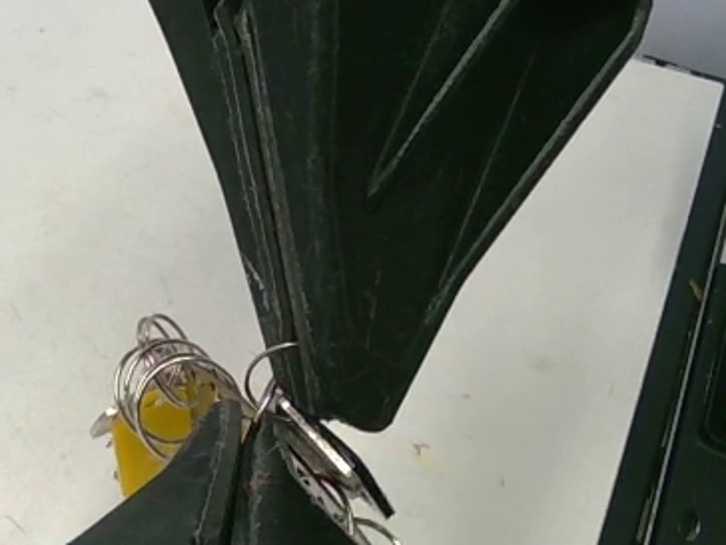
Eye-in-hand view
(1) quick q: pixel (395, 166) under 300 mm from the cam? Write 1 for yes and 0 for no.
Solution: 1
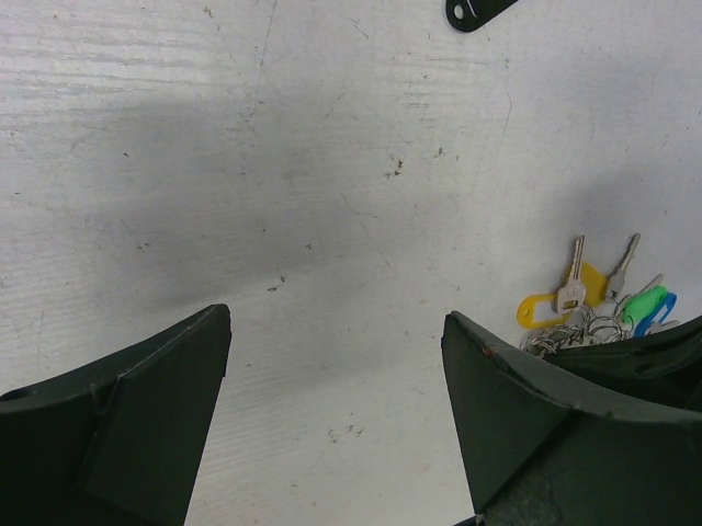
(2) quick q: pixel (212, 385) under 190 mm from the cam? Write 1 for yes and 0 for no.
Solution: 1
